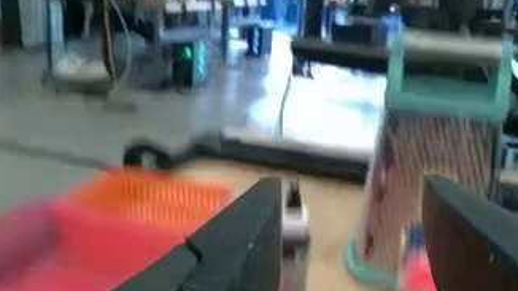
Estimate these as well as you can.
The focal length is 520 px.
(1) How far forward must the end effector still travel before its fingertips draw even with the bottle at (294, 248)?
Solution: 10.0 in
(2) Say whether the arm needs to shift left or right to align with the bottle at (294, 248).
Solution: left
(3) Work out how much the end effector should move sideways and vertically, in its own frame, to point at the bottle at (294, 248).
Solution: 0.7 in to the left, 7.8 in down
